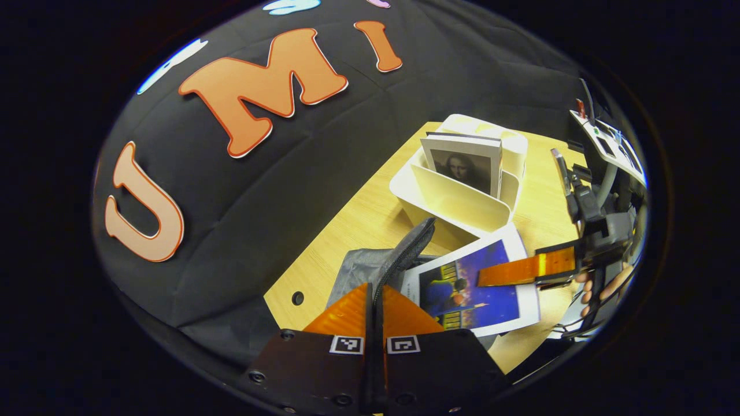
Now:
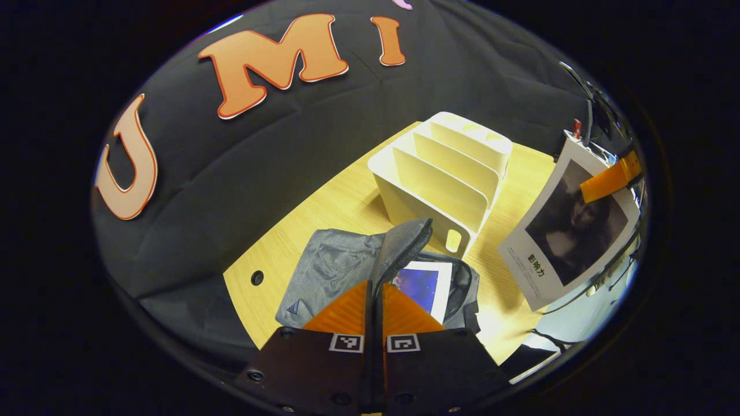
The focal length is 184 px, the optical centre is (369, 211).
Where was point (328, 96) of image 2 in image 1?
[335, 116]
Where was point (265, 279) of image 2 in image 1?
[306, 299]
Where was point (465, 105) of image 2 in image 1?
[471, 99]
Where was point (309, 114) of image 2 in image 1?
[320, 137]
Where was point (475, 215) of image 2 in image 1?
[499, 221]
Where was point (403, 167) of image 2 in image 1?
[423, 182]
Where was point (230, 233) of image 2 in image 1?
[265, 259]
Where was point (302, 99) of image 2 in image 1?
[310, 123]
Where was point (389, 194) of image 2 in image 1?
[413, 210]
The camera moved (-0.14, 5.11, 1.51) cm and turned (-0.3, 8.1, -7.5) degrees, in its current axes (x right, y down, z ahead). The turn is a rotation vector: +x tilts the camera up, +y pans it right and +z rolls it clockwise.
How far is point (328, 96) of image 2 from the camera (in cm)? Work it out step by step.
In image 1: (335, 116)
Lens distortion: too large to triangulate
Depth by eye ≈ 42.3 cm
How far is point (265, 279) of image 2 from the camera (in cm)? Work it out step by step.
In image 1: (306, 299)
Lens distortion: too large to triangulate
Depth by eye ≈ 44.6 cm
